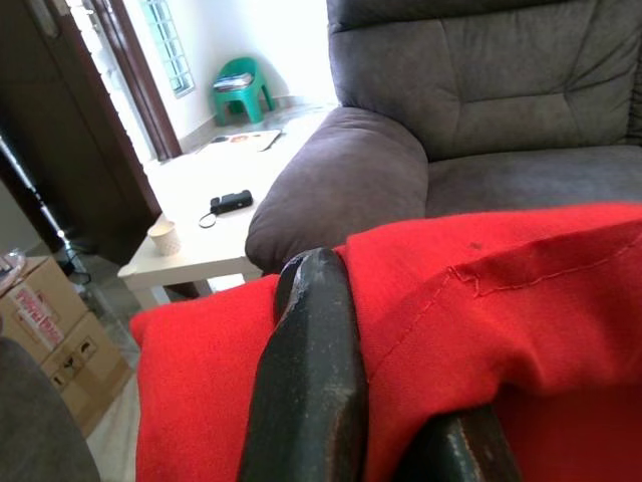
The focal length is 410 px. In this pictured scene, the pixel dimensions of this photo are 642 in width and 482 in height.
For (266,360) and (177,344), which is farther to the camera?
(177,344)

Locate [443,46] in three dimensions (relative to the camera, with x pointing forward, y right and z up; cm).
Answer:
(88.0, 26.1, 41.9)

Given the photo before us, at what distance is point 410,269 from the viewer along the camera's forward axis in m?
0.071

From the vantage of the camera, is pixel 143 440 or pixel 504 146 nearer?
pixel 143 440

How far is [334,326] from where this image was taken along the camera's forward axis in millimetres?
60

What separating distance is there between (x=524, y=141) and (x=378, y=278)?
0.949m

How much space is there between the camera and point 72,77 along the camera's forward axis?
3.264ft

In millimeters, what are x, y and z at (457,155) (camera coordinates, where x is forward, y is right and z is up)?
(928, 307, 193)

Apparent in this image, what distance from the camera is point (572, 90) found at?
33.72 inches

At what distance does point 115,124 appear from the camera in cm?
102.1

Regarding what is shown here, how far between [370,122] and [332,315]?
882 mm

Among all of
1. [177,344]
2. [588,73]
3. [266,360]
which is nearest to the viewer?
[266,360]

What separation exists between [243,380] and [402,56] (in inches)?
37.26

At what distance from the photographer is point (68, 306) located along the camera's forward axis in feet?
3.100

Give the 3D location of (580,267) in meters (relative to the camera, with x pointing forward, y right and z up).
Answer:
(0.063, 0.040, -0.004)

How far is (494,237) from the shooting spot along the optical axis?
0.252 ft

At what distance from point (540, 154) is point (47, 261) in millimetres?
1102

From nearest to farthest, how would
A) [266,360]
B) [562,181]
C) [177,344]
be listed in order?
[266,360], [177,344], [562,181]

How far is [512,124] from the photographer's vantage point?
882 mm

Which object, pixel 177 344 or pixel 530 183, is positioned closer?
pixel 177 344

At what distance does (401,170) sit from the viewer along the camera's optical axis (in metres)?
0.749

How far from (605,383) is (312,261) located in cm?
5.3

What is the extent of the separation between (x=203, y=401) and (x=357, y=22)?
3.288 feet
